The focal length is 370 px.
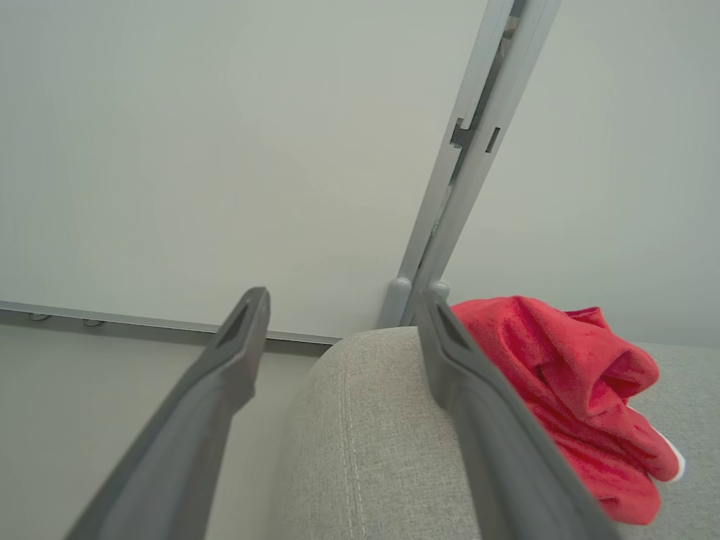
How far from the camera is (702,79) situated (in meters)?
0.521

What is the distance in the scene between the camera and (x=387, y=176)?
0.548 meters

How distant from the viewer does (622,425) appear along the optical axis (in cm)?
20.0

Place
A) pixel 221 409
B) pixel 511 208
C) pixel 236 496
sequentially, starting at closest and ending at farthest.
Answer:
pixel 221 409, pixel 236 496, pixel 511 208

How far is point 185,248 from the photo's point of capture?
1.875 feet

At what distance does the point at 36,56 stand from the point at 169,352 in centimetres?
51.2

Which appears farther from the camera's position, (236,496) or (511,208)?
(511,208)

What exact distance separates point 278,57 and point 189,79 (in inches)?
4.61

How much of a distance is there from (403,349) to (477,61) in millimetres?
384

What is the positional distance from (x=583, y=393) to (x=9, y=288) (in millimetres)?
818

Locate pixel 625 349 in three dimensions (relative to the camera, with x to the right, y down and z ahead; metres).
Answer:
(0.141, 0.043, 0.205)

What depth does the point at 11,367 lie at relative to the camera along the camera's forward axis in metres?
0.573

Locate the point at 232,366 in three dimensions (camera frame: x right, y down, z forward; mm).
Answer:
(-29, 22, 82)

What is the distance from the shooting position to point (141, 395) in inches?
23.44

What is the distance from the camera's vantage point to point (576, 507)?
0.056m

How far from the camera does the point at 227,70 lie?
1.457ft

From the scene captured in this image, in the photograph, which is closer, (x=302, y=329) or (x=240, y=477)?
(x=240, y=477)

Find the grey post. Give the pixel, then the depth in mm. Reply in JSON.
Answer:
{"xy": [448, 188], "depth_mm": 577}
